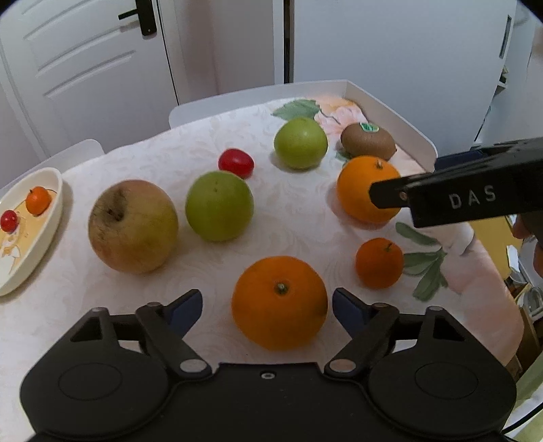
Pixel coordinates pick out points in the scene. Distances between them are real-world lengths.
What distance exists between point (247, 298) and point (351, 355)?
0.07 m

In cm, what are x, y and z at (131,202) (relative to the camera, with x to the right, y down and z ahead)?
(-9.3, -2.2, 15.3)

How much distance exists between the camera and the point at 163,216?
0.16 meters

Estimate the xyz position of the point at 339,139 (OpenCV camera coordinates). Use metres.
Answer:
(0.088, -0.118, 0.288)

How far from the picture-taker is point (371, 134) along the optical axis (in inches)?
9.39

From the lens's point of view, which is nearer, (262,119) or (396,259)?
(396,259)

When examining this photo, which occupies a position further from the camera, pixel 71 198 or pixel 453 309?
pixel 71 198

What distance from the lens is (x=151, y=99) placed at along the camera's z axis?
3.126 feet

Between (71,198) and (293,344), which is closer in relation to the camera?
(293,344)

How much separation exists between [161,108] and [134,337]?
121.5 cm

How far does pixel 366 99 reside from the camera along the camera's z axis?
0.30 metres

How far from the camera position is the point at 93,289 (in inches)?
6.95

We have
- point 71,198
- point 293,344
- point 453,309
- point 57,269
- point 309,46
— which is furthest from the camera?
point 309,46

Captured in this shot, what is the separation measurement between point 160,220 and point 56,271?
0.15m

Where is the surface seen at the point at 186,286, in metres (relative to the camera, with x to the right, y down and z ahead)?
(-0.061, 0.038, 0.180)

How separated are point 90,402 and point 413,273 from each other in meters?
0.21

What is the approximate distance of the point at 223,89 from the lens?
0.87 metres

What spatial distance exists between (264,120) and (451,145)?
0.80 m

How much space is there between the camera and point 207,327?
0.16m

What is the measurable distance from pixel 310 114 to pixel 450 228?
0.23 meters

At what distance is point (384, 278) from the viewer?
0.16 meters

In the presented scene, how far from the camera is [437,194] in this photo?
0.08 metres

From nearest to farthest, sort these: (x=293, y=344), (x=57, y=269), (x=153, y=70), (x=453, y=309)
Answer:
(x=293, y=344)
(x=453, y=309)
(x=57, y=269)
(x=153, y=70)
